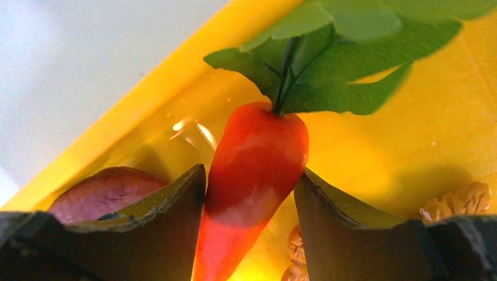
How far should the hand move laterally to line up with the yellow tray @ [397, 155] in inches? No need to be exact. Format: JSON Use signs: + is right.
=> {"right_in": 3}
